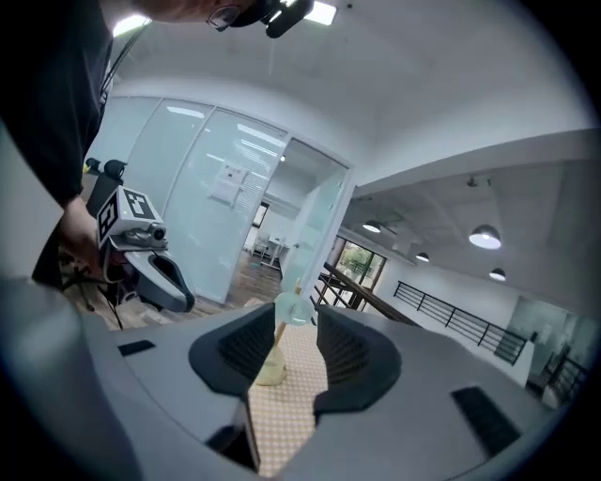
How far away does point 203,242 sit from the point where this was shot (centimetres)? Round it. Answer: It's roughly 154 cm from the lens.
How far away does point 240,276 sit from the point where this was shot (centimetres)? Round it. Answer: It's roughly 274 cm from the lens.
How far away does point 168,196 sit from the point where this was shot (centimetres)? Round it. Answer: It's roughly 136 cm from the lens.
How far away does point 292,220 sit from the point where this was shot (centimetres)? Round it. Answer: It's roughly 489 cm from the lens.
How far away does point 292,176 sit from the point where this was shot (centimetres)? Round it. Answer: It's roughly 437 cm from the lens.
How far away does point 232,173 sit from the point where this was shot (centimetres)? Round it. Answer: It's roughly 151 cm from the lens.
